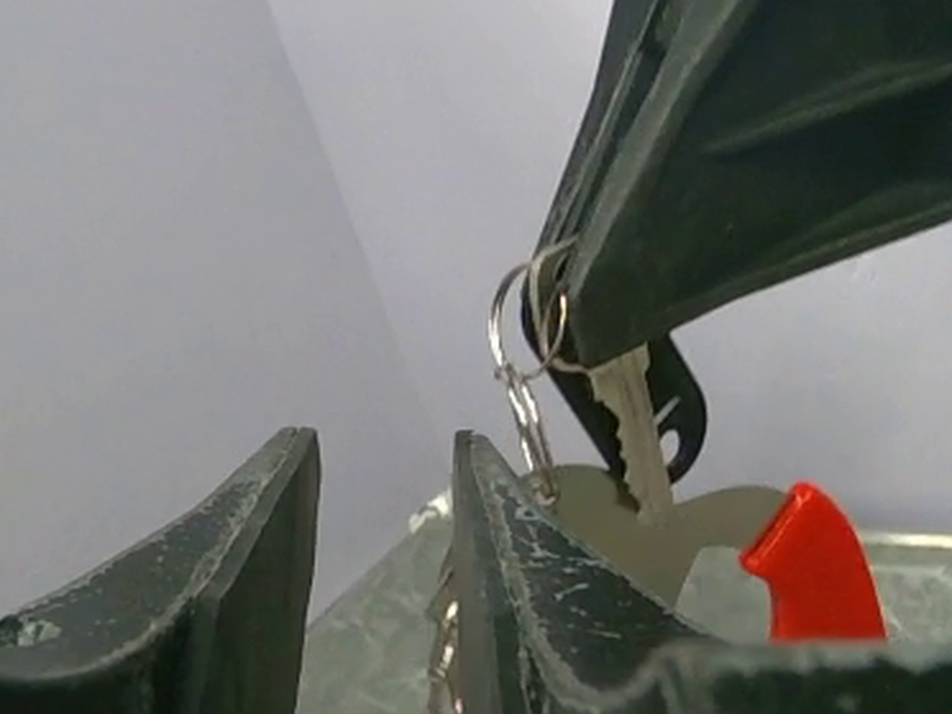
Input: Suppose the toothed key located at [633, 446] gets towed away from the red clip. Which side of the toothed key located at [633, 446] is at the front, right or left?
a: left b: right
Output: a: left
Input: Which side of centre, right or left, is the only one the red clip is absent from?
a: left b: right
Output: a: left
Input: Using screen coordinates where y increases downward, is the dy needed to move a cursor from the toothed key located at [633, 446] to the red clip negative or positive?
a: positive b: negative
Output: a: positive
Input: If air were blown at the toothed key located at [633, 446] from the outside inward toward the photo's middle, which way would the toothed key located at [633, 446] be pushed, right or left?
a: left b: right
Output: a: left
